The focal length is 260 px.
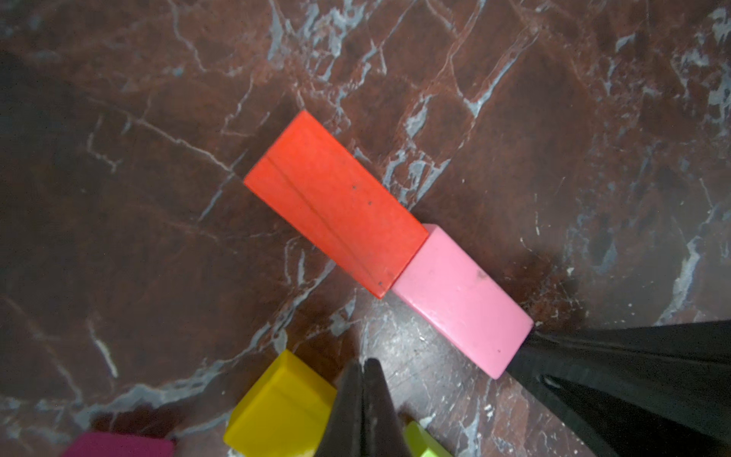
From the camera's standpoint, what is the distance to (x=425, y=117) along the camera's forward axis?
10.7 centimetres

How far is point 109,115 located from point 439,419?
16.8 centimetres

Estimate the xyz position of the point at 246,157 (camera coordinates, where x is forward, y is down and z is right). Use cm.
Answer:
(9.2, -2.4, -4.2)

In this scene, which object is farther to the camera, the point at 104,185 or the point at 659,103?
the point at 659,103

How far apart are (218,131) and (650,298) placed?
0.229 metres

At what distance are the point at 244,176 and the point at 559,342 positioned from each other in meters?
0.135

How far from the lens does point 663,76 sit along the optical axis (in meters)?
0.136

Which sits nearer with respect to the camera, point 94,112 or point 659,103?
point 94,112

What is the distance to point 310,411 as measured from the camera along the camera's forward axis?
89 millimetres

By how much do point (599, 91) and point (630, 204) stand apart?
2.30 inches

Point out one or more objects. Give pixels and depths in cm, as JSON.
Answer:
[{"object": "yellow rectangular block", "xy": [281, 408], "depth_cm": 8.7}, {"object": "pink block", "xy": [463, 300], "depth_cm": 9.9}, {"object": "red block", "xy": [337, 201], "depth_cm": 8.6}]

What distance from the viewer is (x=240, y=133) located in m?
0.091

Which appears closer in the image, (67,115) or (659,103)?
(67,115)

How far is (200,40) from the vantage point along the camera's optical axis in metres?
0.087

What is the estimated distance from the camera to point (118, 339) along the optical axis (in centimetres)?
8.7

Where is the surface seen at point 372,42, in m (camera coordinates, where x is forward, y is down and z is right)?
(0.100, -0.068, 0.004)

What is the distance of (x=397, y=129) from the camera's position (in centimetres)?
10.5

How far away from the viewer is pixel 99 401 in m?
0.087
